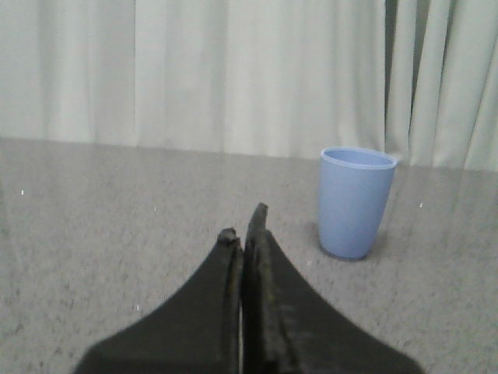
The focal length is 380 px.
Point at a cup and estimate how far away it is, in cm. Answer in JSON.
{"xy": [356, 175], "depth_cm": 37.4}
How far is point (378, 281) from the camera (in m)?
0.377
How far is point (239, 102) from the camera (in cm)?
77.7
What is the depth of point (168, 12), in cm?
71.3
